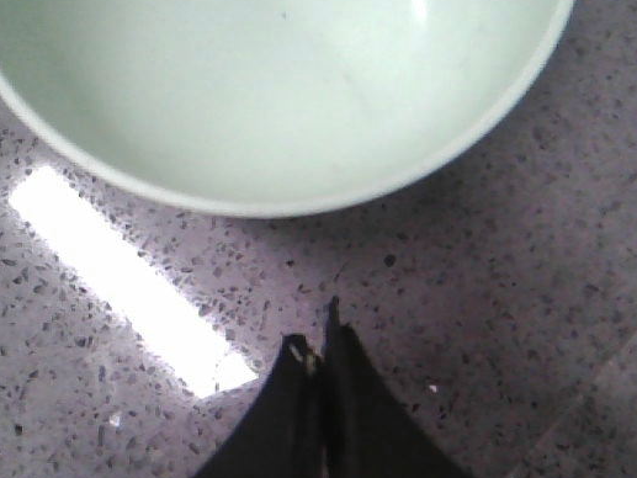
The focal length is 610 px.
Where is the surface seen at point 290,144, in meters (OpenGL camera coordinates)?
(-0.008, 0.026, -0.167)

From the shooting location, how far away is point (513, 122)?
0.589 ft

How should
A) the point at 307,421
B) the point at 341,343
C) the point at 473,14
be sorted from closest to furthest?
the point at 307,421 → the point at 341,343 → the point at 473,14

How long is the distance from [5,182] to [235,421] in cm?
9.4

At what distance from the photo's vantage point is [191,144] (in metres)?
0.16

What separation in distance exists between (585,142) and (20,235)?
0.17 metres

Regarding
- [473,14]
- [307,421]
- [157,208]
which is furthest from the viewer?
[157,208]

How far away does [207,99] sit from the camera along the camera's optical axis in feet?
0.56

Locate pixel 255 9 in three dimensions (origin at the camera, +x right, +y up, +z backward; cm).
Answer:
(-1.9, 6.8, -17.7)

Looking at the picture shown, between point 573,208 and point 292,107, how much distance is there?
0.09 meters

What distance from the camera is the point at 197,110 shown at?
0.554 feet

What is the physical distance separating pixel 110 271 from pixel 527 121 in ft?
0.42

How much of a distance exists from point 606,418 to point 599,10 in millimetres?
119

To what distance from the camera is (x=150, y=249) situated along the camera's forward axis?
0.564 feet

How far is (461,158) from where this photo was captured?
178 millimetres

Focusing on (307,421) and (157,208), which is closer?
(307,421)

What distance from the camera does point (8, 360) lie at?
0.549 feet

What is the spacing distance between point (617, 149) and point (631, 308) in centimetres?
4.6

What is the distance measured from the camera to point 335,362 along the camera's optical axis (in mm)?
100

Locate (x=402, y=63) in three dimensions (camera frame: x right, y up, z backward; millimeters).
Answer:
(24, 50, -173)

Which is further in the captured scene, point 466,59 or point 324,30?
point 324,30

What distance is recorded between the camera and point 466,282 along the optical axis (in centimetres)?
17.3

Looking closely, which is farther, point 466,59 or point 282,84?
point 282,84
